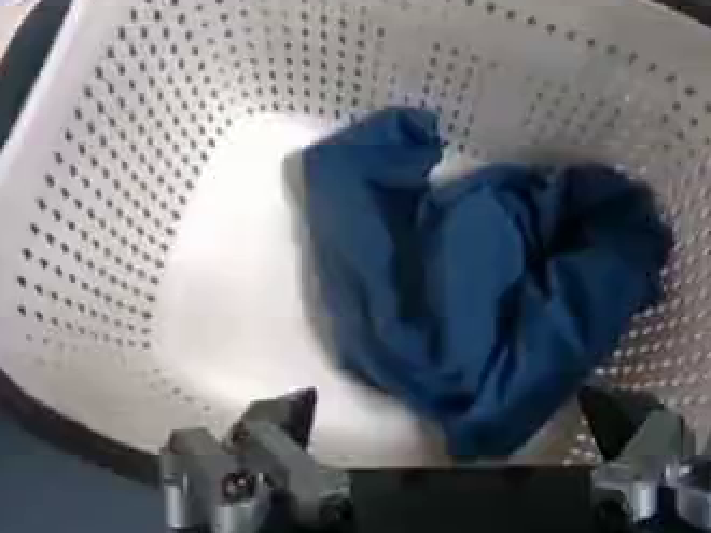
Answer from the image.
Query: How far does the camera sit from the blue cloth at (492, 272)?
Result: Roughly 46.9 cm
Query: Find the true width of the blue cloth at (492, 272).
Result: Roughly 25.9 cm
